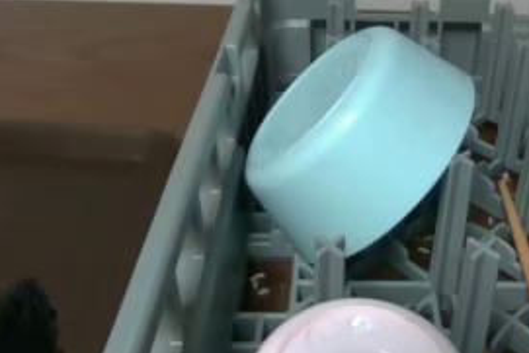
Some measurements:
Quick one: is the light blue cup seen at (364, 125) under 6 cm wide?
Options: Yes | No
No
